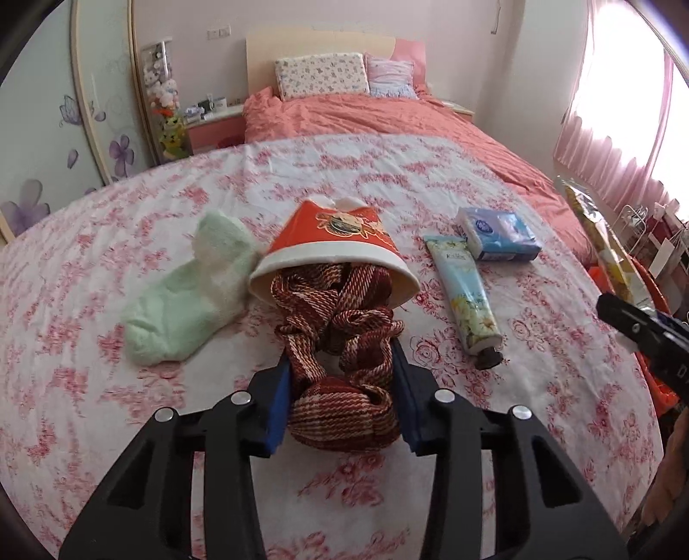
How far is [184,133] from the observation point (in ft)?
4.916

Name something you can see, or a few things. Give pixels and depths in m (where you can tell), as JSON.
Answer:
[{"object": "red-and-cream plaid fabric band", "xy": [342, 344]}, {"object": "tipped red paper cup", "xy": [334, 257], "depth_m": 0.122}]

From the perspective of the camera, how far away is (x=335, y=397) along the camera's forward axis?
0.085 meters

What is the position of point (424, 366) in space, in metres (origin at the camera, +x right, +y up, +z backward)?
(0.046, -0.048, -0.141)

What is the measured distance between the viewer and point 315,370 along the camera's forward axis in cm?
9.7

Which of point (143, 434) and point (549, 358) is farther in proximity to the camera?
point (549, 358)

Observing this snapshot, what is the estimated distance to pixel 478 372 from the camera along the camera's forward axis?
5.44 inches

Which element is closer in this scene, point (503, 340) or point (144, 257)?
point (503, 340)

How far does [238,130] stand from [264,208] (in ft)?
5.649

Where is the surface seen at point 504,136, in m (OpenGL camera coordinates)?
(1.803, 1.636, -2.261)

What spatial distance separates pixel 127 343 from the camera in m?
0.125

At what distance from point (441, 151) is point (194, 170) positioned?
350mm

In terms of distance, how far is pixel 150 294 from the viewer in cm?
14.9

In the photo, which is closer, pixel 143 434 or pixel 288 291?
pixel 143 434

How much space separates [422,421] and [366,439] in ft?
0.085

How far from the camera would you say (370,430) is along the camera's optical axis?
8.1cm

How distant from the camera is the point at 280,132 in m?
1.043

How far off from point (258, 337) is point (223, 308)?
0.028m
